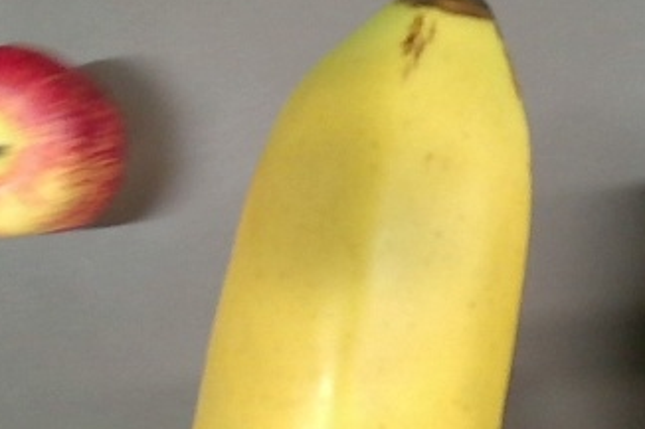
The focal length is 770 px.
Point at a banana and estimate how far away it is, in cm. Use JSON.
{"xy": [357, 339], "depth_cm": 9.6}
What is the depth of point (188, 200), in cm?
33.1
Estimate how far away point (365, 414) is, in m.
0.10
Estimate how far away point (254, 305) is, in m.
0.10
